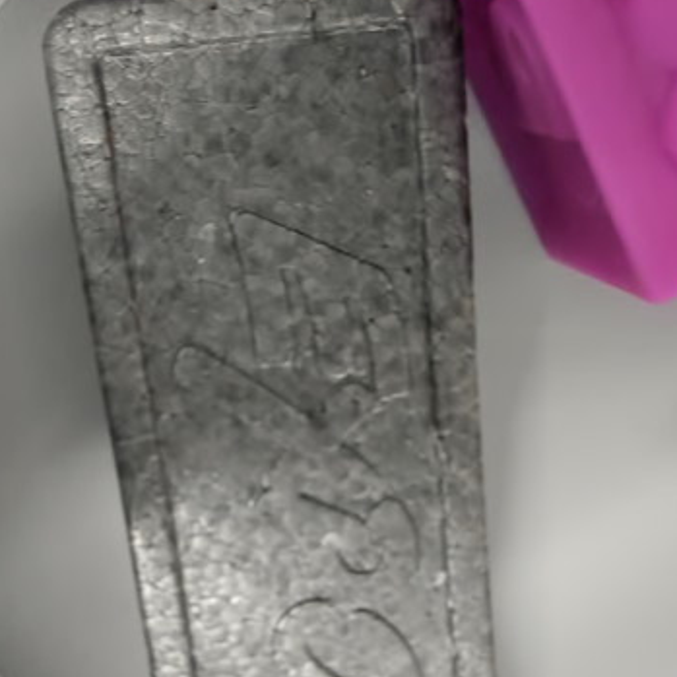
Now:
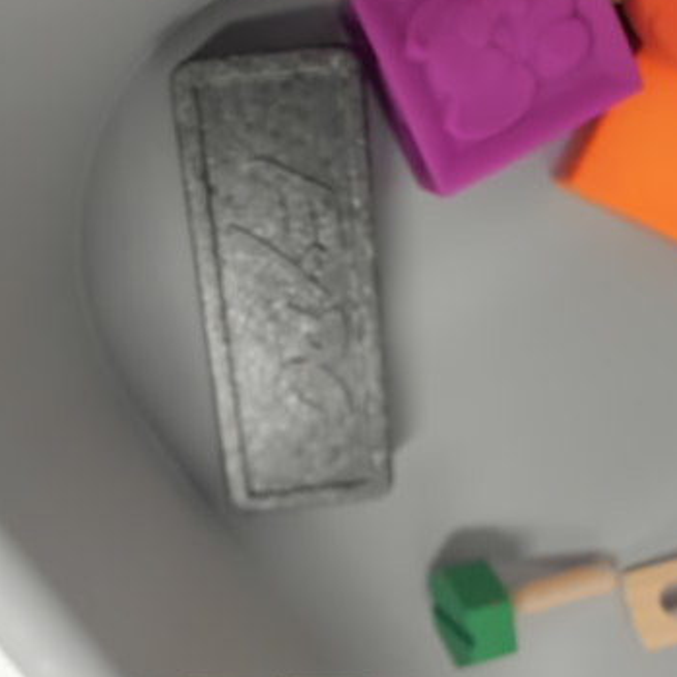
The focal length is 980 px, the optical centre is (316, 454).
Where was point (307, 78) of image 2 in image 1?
[338, 41]
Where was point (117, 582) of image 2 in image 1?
out of view
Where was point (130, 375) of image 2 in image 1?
[5, 605]
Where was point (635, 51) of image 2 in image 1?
out of view
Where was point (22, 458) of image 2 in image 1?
out of view
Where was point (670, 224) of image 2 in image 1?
out of view
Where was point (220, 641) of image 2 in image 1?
out of view
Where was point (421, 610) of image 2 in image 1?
out of view
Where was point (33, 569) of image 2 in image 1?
out of view
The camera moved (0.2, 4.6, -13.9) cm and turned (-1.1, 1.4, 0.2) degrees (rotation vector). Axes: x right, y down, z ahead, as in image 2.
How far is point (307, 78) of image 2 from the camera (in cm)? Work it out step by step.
Match in image 1: (338, 41)
Lens distortion: small
With the camera's turn undone = (338, 41) rotated by (1.1, -1.4, -0.2) degrees = (313, 19)
Parallax in y = 19 - 78 = -59 px
Pixels from centre = 19 - 454 = -435 px
Depth = (focal length * move down - pixels from centre * move ahead) / parallax = (980 * 4.6 - (-435) * (-13.9)) / (-59) = (4508 - 6046.5) / (-59) = -1538.5 / (-59) = 26.1 cm
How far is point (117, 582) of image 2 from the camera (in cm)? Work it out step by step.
Match in image 1: out of view, so can't triangulate
Depth ≈ 23.5 cm
